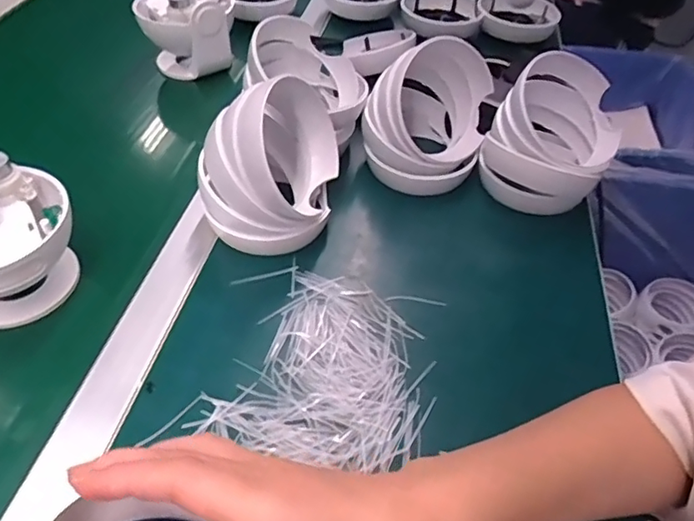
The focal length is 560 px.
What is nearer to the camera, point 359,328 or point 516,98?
point 359,328

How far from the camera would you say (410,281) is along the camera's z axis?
1.566 ft

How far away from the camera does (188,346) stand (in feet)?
1.384

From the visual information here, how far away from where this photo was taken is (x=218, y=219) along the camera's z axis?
471 mm

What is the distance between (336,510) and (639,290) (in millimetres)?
990

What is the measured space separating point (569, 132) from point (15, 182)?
20.54 inches

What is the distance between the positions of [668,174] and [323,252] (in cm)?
68.8

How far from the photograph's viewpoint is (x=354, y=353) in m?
0.422

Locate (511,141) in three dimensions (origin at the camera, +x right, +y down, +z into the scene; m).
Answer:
(0.152, -0.110, 0.511)

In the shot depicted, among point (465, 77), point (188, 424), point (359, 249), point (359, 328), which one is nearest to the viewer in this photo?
point (188, 424)

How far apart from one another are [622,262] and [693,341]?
0.564 ft

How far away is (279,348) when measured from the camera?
0.420 m

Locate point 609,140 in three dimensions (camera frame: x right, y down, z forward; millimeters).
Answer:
(261, -119, 548)

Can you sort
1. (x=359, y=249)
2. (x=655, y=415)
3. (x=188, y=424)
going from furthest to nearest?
1. (x=359, y=249)
2. (x=188, y=424)
3. (x=655, y=415)

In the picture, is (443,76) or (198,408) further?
(443,76)

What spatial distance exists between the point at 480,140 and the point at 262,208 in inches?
10.01

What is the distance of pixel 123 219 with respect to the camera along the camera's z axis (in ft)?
4.815

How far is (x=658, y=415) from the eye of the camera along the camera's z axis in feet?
0.953

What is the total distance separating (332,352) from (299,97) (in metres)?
0.222

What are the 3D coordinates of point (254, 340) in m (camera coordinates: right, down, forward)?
(-0.071, 0.061, 0.429)

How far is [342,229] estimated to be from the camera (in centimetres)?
52.5

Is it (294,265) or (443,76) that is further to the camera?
(443,76)

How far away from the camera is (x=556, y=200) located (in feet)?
1.724
